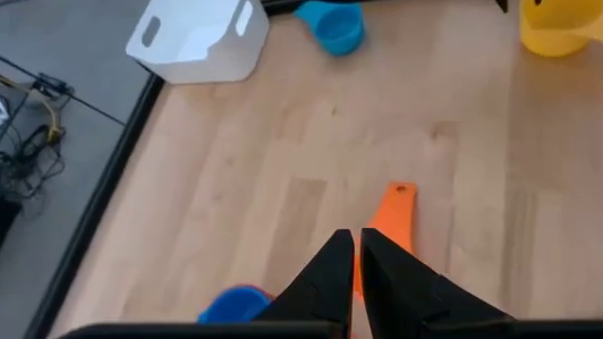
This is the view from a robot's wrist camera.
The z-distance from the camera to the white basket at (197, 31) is 648 mm.
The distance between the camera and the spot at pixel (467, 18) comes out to 440 mm.
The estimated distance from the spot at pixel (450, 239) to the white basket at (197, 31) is 539 mm.
